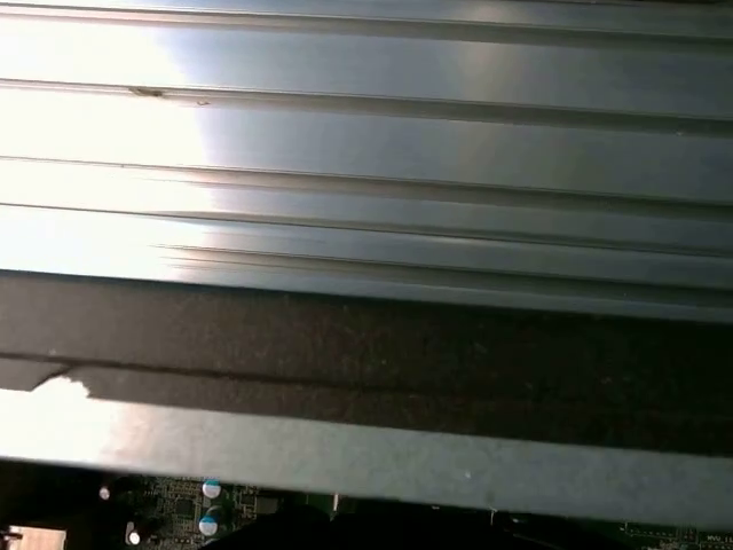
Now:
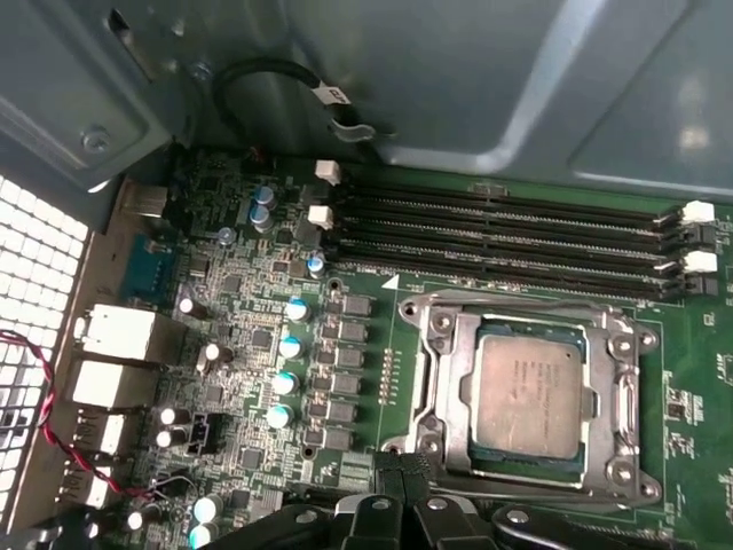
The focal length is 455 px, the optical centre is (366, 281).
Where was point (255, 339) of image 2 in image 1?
[179, 509]
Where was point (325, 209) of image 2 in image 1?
hidden
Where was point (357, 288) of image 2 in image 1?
hidden
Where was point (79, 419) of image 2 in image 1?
out of view
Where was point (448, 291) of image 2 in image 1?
hidden
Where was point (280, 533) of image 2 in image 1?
on the gripper
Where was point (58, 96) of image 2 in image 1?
out of view
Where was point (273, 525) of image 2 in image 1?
on the gripper
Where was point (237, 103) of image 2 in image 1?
hidden
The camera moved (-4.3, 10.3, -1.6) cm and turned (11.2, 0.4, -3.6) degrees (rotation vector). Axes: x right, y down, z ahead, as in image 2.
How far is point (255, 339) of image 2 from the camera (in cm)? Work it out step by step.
In image 1: (179, 509)
Lens distortion: small
With the camera's turn undone = (179, 509) rotated by (-11.2, -0.4, 3.6) degrees = (132, 620)
Disparity in y = 620 - 339 = 281 px
Pixels from centre = 620 - 281 = 339 px
Depth = (focal length × move down - pixels from centre × move ahead) / disparity = (455 × 10.3 - 339 × (-1.6)) / 281 = (4686.5 - (-542.4)) / 281 = 5228.9 / 281 = 18.6 cm
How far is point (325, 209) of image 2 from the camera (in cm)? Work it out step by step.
In image 1: hidden, so can't triangulate
Depth ≈ 17.6 cm
